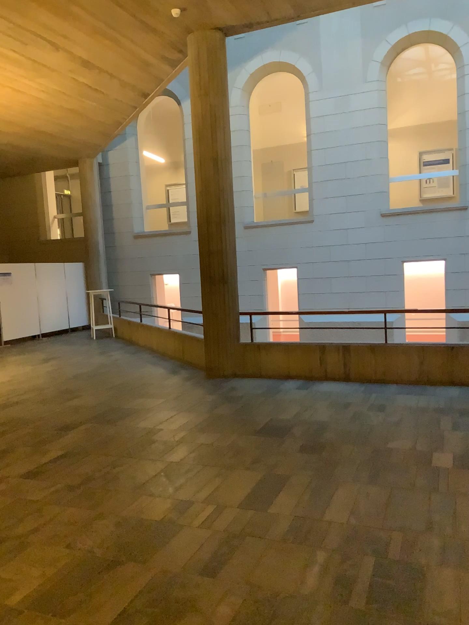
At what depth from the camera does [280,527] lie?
308 centimetres

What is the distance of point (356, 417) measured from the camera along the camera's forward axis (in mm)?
4992

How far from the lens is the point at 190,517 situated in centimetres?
326

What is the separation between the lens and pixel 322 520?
10.3 ft

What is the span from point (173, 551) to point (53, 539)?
29.7 inches

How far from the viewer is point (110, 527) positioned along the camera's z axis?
3.18 meters

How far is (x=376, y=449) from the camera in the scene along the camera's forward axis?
418 centimetres

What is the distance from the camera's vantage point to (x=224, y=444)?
14.9ft

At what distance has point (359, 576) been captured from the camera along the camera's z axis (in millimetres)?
2559

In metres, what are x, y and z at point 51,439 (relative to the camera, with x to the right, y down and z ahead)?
(-1.68, 1.23, 4.78)

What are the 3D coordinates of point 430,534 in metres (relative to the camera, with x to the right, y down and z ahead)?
(1.10, 1.29, 2.91)

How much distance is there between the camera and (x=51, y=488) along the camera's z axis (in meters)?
3.78

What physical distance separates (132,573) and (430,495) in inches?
75.9

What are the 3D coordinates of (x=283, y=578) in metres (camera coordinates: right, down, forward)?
(0.25, 1.35, 2.57)
